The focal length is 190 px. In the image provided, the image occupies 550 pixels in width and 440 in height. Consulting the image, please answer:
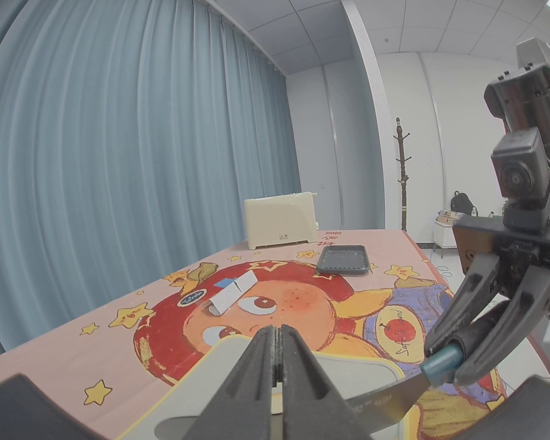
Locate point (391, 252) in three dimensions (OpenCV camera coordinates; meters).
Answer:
(0.288, 0.077, 0.415)

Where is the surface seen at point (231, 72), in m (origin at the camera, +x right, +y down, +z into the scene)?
(-0.400, -1.398, 1.483)

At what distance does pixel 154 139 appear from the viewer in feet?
2.98

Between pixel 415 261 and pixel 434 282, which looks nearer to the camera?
pixel 434 282

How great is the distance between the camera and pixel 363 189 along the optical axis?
2.55 meters

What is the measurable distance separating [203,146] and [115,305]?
3.787 feet

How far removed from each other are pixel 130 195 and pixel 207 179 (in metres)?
0.55

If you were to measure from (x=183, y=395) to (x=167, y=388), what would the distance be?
0.02 meters

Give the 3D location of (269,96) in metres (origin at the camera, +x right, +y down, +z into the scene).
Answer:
(-0.064, -1.592, 2.160)

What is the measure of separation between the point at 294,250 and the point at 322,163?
8.200 ft

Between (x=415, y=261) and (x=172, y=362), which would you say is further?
(x=415, y=261)

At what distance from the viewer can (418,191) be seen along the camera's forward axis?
2155 mm

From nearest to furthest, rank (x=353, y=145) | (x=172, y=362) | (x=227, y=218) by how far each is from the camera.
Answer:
(x=172, y=362)
(x=227, y=218)
(x=353, y=145)

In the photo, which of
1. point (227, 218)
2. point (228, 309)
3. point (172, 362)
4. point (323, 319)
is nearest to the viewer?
point (172, 362)

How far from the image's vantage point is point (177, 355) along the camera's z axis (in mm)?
170

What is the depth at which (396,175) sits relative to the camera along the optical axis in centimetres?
141.6

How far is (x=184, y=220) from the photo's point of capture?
1038 mm

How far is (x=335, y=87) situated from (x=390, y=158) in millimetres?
1827

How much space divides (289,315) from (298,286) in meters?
0.08

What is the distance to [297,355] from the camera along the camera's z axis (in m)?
0.06

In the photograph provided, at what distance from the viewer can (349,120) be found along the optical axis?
2472 millimetres

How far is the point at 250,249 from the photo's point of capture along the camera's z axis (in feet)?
1.93

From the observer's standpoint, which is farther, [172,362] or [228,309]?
[228,309]
